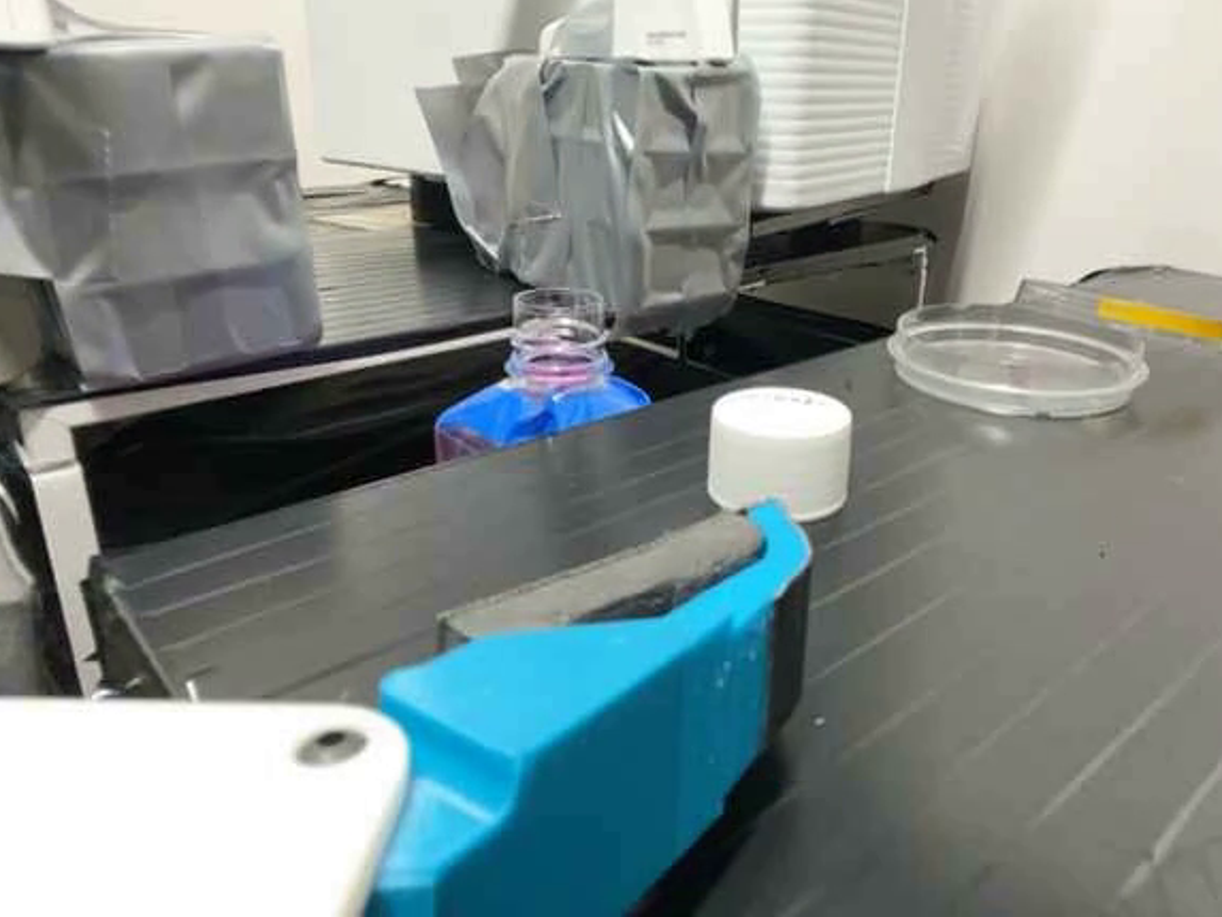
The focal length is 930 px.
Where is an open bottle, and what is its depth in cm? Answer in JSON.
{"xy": [549, 380], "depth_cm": 33.6}
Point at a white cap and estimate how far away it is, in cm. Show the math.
Location: (779, 453)
Edges: (709, 445), (848, 461)
Apparent size = √((848 - 709)² + (461 - 445)²) = 140 px
True size ≈ 3.8 cm
Depth = focal length · true size / apparent size = 930 · 3.8 / 140 = 25.2 cm
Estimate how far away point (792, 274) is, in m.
0.59
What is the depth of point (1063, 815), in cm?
15.2
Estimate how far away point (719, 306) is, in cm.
49.2
